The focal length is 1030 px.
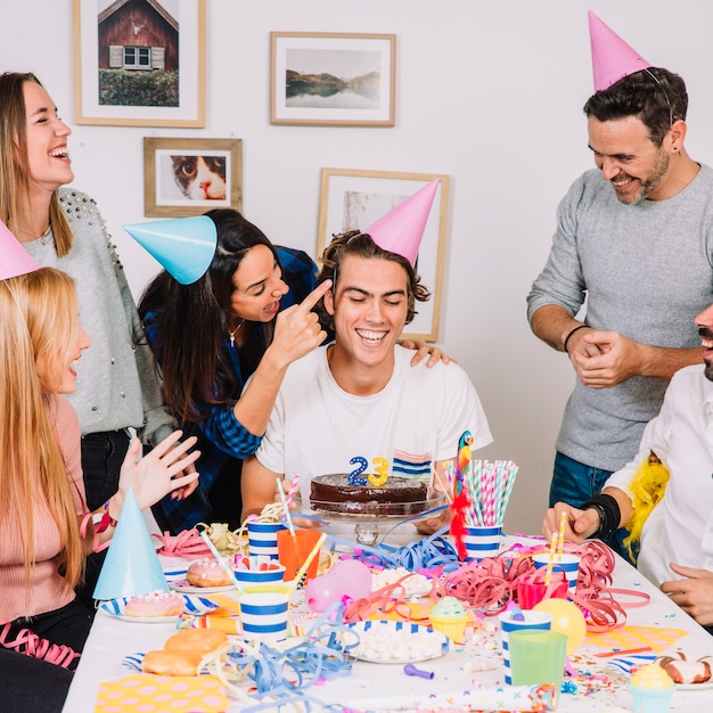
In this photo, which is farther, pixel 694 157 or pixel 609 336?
pixel 694 157

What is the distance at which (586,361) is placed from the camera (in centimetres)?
238

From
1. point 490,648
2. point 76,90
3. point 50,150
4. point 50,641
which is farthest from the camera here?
point 76,90

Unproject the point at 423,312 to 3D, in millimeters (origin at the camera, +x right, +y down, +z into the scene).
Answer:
(231, -152, 3570)

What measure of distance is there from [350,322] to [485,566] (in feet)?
2.98

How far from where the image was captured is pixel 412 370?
2.47m

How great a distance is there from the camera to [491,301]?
359 cm

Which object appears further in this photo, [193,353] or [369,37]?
[369,37]

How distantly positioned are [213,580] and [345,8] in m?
2.34

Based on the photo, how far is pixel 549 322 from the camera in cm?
267

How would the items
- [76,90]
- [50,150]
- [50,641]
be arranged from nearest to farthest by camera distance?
[50,641] < [50,150] < [76,90]

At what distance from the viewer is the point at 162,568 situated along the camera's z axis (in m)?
1.74

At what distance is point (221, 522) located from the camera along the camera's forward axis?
264cm

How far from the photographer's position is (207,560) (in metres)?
1.75

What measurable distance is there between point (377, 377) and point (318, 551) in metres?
0.77

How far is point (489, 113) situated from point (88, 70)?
53.1 inches

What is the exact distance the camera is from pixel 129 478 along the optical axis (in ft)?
6.23

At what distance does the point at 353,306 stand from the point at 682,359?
0.79 m

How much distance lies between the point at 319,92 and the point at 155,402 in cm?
137

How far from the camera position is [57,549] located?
73.3 inches

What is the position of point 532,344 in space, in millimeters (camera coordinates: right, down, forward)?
(620, -42, 3625)

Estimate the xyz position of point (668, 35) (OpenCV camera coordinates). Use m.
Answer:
(1.07, -1.10, 3.53)

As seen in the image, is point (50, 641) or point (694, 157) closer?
point (50, 641)
